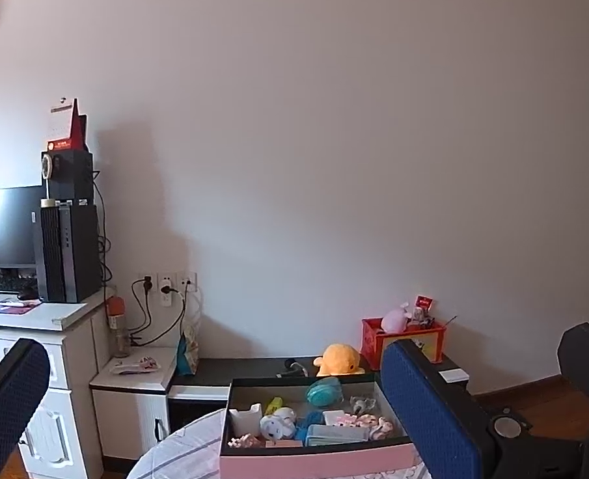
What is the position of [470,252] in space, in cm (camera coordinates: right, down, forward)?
(86.7, 6.6, 183.1)

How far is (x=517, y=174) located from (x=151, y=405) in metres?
1.990

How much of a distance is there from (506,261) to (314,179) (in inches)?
42.83

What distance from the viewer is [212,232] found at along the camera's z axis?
1683mm

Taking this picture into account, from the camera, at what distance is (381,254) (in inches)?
69.96

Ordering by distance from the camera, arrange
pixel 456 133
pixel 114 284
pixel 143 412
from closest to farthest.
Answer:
1. pixel 143 412
2. pixel 114 284
3. pixel 456 133

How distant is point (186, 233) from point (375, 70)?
3.736ft

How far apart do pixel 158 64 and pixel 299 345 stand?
1.419 meters

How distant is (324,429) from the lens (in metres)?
0.538

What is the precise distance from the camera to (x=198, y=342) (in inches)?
67.10

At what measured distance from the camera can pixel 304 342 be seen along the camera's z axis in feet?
5.774

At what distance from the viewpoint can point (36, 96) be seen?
5.067ft

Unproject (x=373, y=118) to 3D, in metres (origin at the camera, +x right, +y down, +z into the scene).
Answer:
(0.374, -0.535, 1.738)

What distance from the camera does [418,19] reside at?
1.736 metres

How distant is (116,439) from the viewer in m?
1.316

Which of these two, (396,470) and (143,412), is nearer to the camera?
(396,470)

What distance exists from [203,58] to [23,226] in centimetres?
109.9

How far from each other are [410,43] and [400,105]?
33.5 centimetres

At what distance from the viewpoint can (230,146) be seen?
167.0 centimetres

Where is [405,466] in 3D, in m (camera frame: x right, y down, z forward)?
(0.180, 0.331, 0.512)

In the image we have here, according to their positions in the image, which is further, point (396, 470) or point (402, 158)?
point (402, 158)

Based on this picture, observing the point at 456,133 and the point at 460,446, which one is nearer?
the point at 460,446

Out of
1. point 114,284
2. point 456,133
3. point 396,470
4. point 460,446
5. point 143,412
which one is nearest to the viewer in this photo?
point 460,446
